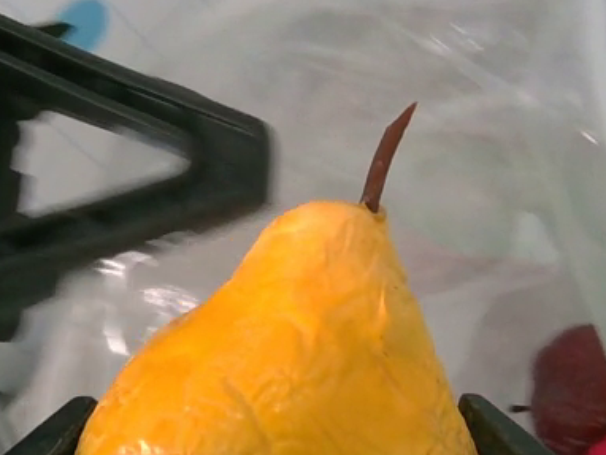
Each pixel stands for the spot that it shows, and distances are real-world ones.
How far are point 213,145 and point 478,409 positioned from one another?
0.198ft

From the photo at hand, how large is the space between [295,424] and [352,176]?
51.4cm

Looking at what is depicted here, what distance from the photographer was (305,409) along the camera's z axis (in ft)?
0.225

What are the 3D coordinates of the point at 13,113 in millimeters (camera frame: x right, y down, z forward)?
(-62, -24, 128)

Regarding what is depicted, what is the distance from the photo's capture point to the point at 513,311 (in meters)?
0.423

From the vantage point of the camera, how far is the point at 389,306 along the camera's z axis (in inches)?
3.20

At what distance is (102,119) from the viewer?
0.378 feet

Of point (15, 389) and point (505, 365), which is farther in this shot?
point (15, 389)

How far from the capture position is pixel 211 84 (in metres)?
0.737

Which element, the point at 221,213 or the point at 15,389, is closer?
the point at 221,213

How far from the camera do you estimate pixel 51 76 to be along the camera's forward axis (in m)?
0.109

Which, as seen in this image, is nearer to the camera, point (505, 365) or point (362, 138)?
point (505, 365)

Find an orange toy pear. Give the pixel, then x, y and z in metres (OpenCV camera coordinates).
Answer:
(283, 409), at (-0.002, 0.020, 0.068)

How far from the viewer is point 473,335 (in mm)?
429

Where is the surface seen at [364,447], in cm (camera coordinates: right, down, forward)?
(0.7, 2.4, 6.9)

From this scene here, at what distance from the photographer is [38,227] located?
10.4cm

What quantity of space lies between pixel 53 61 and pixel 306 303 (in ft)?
0.226
